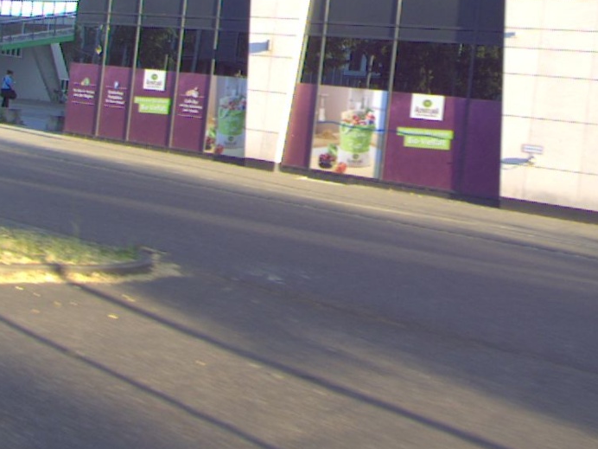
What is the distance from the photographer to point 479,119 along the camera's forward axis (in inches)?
669

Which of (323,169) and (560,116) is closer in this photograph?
(560,116)

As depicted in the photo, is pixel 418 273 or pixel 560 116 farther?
pixel 560 116

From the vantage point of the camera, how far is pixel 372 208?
14.8 m

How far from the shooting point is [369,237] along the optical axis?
11798 mm

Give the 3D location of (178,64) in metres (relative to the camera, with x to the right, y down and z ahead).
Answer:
(-3.05, -3.94, 21.89)

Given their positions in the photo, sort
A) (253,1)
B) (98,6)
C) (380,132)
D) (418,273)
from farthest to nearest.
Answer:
(98,6), (253,1), (380,132), (418,273)

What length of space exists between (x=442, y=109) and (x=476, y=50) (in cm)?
139

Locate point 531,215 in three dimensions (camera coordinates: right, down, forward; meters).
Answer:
(4.45, -0.15, 16.00)

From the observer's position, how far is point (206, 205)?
13.4m

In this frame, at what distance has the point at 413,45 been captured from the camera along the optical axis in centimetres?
1781

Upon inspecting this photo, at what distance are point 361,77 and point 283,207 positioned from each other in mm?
5625

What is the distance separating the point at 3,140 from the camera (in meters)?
21.3

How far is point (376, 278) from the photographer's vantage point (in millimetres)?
9027

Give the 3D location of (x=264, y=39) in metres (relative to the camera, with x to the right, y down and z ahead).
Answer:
(-0.80, -4.22, 20.05)

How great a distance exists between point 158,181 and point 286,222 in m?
4.67

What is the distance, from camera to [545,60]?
15905 millimetres

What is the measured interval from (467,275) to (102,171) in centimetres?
927

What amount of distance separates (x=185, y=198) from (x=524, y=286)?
655 cm

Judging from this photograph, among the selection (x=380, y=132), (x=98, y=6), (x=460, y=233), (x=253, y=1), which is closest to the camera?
(x=460, y=233)

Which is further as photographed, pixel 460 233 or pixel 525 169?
pixel 525 169

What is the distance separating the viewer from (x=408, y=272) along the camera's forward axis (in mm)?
9540

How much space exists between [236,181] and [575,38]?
7.13 m
